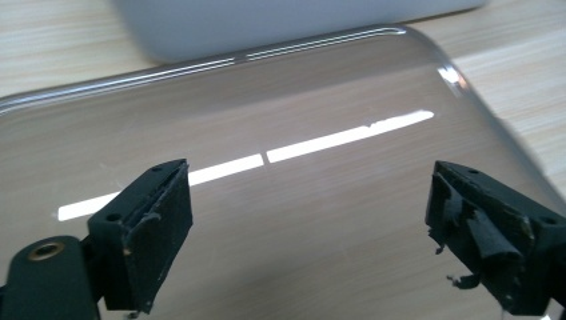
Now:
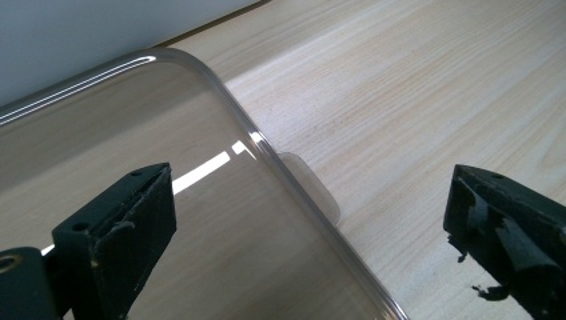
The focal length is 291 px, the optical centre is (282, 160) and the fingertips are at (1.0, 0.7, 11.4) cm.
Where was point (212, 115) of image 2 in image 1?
[433, 81]
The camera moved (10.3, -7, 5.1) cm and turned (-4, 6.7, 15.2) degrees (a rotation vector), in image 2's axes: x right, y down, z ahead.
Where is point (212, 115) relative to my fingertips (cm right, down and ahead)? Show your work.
Same point in image 1: (433, 81)
Lens distortion: small
Without the rotation = (433, 81) rotated by (4, -6.7, -15.2) degrees = (368, 31)
Shift in x = 368 - 212 = 156 px
Pixels from centre = 368 - 282 = 86 px
Depth = (focal length * move right - pixels from centre * move ahead) / shift = (291 * 10.3 - 86 * 5.1) / 156 = (2997.3 - 438.6) / 156 = 2558.7 / 156 = 16.4 cm
Right of the camera = (x - centre x) * depth / focal length = (212 - 282) * 16.4 / 291 = -3.9 cm
Down from the camera = (y - centre y) * depth / focal length = (115 - 160) * 16.4 / 291 = -2.5 cm
From the fingertips = (right, down, depth) - fingertips = (-3.9, -2.5, 16.4) - (1.0, 0.7, 11.4) = (-4.9, -3.2, 5.0) cm
Would closing now pinch that exact spot? no
